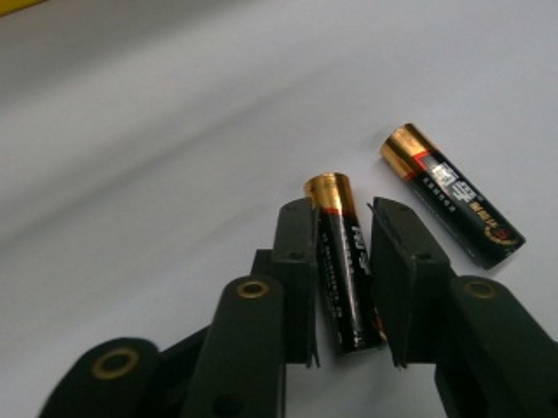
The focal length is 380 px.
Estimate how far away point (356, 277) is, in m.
0.09
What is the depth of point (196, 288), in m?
0.11
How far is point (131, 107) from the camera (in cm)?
13.4
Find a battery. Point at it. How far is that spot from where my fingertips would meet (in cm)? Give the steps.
Where the fingertips would meet: at (336, 234), depth ≈ 11.4 cm
Battery: at (478, 227), depth ≈ 11.2 cm
Ahead = object depth - fingertip depth = 11.2 - 11.4 = -0.2 cm
Right of the fingertips ≈ 4.2 cm
Down from the fingertips ≈ -0.2 cm
Distance = √(ahead² + right² + down²) = √((-0.2)² + 4.2² + (-0.2)²) = 4.2 cm
